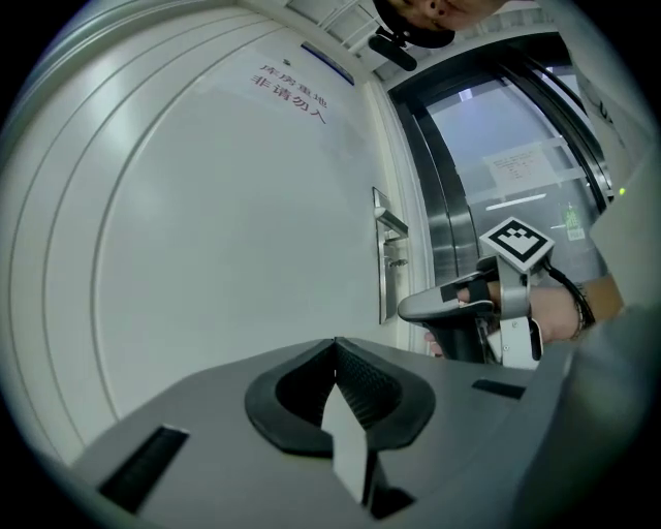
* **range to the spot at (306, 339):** 20.0 centimetres
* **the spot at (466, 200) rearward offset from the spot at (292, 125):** 34.0 centimetres
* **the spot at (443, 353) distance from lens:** 14.9 centimetres
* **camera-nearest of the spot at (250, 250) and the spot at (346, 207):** the spot at (250, 250)
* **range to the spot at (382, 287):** 33.3 centimetres
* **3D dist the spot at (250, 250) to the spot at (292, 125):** 24.5 centimetres
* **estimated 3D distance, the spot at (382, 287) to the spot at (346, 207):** 18.9 centimetres
